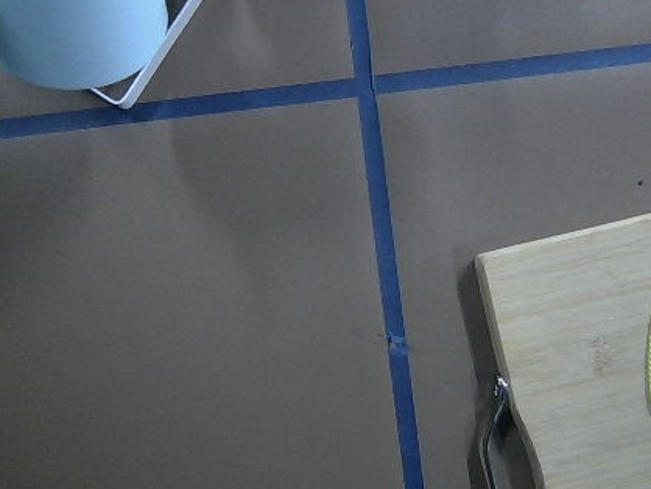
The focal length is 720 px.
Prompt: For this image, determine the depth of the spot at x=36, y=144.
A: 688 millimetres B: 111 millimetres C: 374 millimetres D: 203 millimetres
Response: C

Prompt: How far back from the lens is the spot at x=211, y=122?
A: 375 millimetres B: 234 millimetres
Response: A

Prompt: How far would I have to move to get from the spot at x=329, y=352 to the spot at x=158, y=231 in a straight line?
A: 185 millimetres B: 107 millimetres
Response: B

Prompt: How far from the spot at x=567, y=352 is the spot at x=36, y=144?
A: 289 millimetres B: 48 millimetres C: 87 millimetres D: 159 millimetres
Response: A

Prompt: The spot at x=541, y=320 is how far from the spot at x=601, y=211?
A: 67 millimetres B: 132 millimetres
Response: A

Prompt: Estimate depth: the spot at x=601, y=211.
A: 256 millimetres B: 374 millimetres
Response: B

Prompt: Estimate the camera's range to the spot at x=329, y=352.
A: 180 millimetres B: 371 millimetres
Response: B

